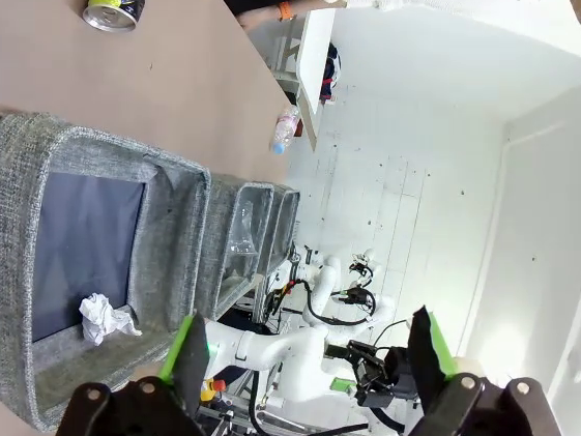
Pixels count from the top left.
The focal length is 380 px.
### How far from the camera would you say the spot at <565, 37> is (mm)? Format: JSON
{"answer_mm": 1514}

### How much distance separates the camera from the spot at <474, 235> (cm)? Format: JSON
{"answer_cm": 365.2}

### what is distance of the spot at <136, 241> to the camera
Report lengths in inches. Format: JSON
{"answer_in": 17.1}

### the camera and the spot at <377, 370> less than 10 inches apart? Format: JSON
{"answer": false}

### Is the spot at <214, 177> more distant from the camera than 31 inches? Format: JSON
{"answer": false}

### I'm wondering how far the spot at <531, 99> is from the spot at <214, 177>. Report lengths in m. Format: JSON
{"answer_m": 3.313}

